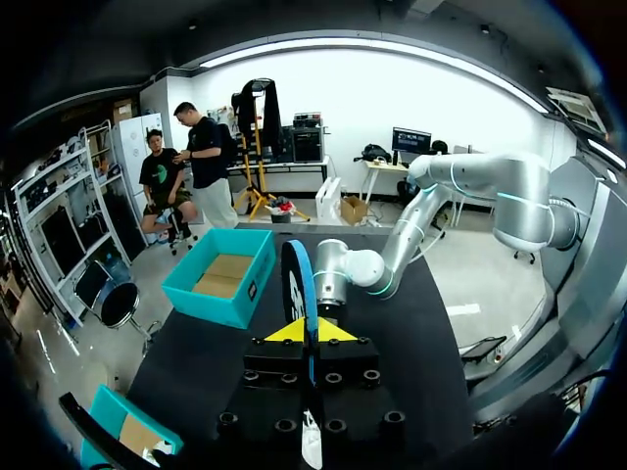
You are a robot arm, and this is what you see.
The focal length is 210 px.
pixel x=451, y=271 compared to pixel x=380, y=186, nearer:
pixel x=451, y=271
front-most of pixel x=202, y=344, pixel x=380, y=309:
pixel x=202, y=344
viewer distance to pixel x=225, y=139:
5.2 feet
camera-to-pixel x=307, y=200 distance:
11.1 feet
measured depth of pixel x=350, y=257:
1.8 feet
